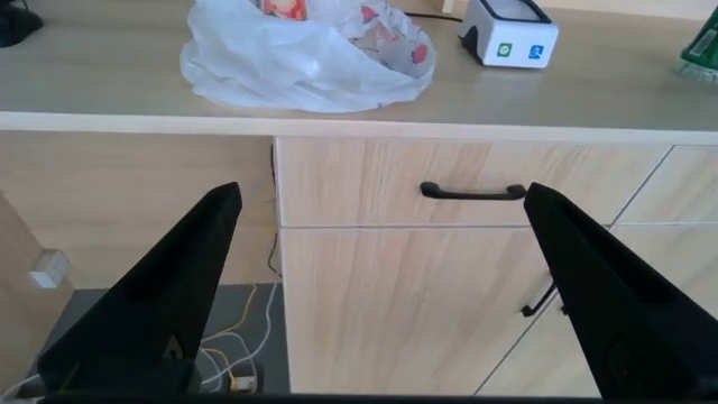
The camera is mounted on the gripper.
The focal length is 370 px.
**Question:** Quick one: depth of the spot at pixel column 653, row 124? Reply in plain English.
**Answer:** Roughly 40.3 centimeters from the viewpoint.

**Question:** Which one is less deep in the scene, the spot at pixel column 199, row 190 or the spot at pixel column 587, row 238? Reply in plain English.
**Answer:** That would be the spot at pixel column 587, row 238.

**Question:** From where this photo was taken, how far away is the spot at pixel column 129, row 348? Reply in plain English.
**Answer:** It's 6.7 centimeters away.

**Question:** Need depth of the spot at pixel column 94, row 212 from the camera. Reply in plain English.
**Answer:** Estimated at 95.1 centimeters.

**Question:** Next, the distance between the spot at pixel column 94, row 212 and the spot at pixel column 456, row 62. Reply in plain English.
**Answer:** Close to 96.8 centimeters.

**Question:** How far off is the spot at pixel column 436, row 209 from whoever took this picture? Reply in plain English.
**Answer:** Roughly 43.7 centimeters.

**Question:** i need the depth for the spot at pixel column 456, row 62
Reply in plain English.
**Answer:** About 48.4 centimeters from the camera.

